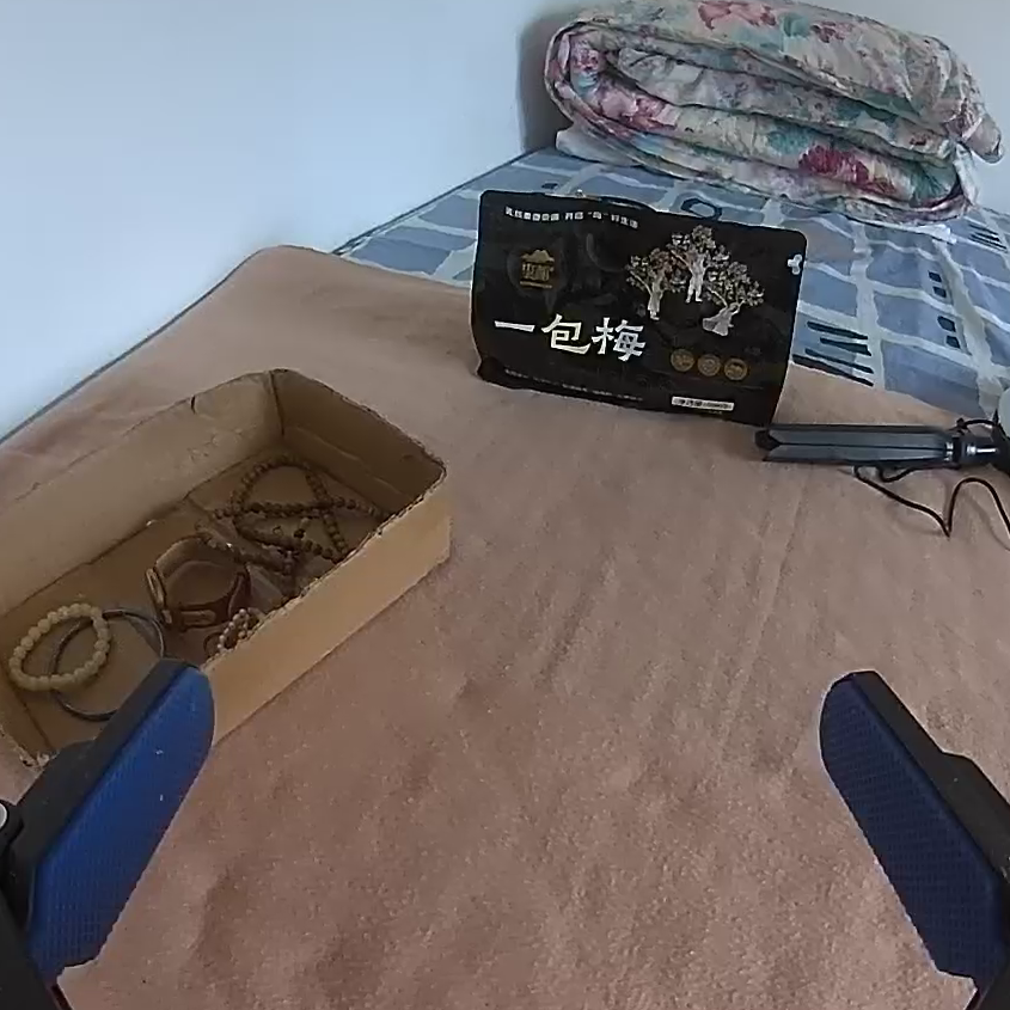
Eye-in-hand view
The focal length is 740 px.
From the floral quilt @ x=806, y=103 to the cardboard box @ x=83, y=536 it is 110.5 cm.
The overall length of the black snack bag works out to 23.4 cm.
